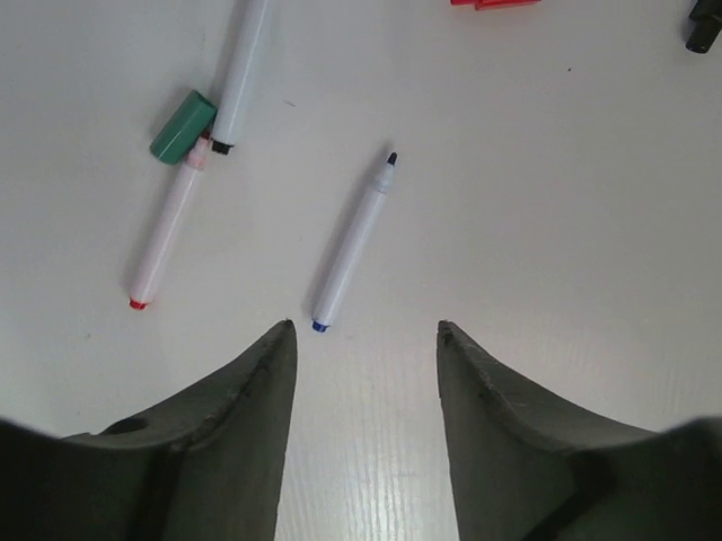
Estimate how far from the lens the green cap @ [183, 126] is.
0.192 m.

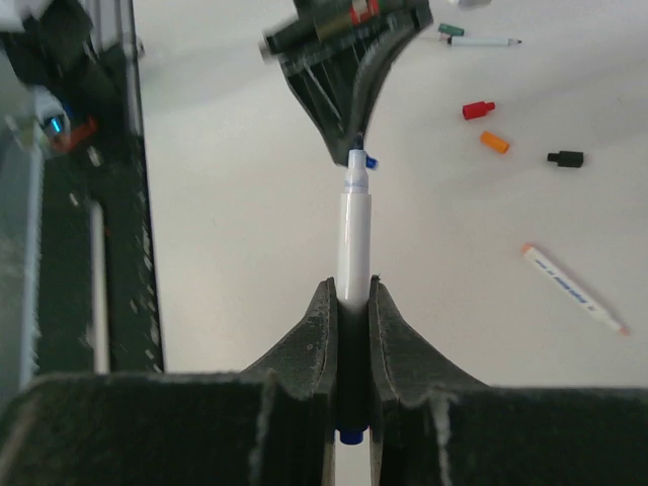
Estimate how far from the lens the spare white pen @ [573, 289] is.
0.371 m.

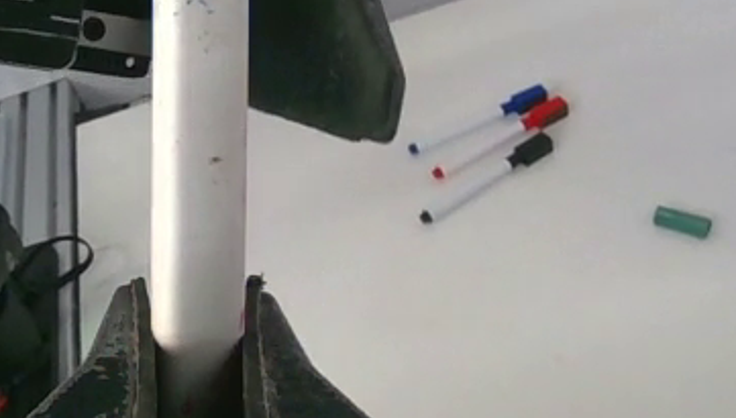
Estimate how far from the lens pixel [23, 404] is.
0.553 m.

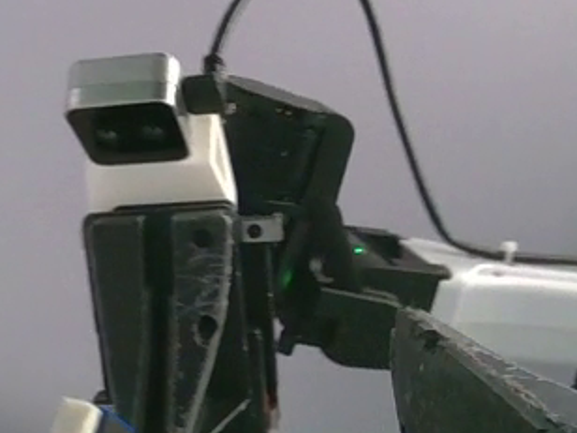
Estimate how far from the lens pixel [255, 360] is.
0.316 m.

